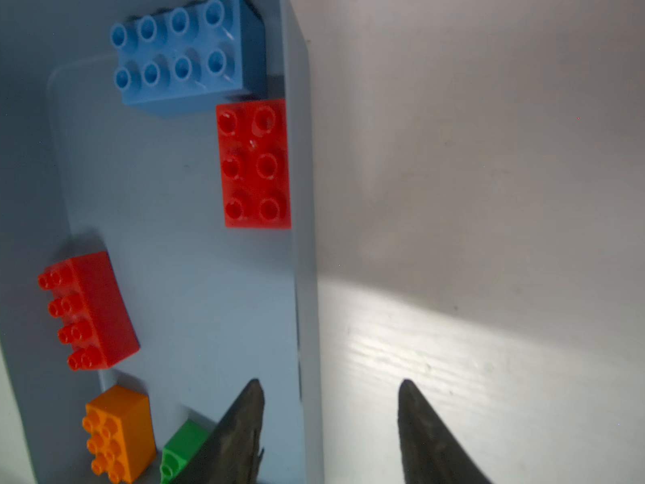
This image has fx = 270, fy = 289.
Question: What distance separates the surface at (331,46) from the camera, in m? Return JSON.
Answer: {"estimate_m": 0.114}

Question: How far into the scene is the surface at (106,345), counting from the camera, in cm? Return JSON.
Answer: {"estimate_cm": 16.1}

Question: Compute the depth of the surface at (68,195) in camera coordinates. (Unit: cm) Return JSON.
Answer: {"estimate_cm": 17.4}

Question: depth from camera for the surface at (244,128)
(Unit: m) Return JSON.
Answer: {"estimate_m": 0.112}

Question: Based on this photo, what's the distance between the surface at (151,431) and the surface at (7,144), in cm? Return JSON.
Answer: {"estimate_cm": 18.6}

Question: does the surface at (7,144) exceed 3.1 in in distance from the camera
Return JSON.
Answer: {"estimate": true}

